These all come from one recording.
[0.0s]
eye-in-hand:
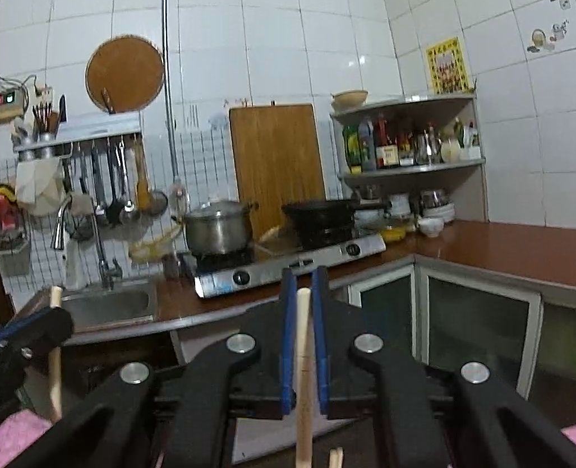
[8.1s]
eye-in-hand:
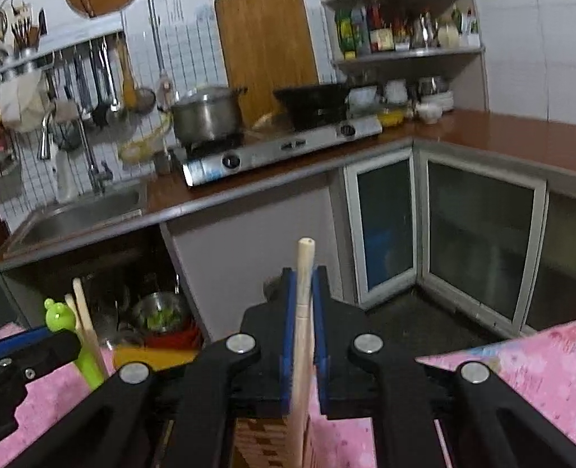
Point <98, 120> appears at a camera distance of 1141 mm.
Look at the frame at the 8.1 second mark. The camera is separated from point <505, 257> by 982 mm.
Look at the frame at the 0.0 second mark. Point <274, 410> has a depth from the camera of 72 mm.
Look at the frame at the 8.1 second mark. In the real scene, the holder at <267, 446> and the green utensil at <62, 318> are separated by 162 mm, point to point.
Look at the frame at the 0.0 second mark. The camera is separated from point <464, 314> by 1111 mm.
